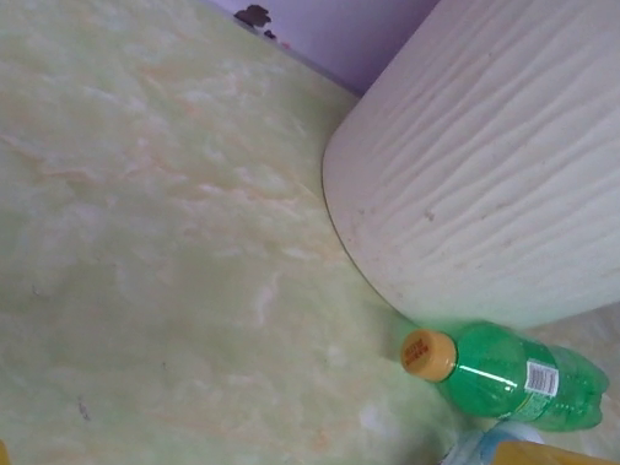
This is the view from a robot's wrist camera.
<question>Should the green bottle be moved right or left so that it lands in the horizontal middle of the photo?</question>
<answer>left</answer>
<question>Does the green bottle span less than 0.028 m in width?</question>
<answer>No</answer>
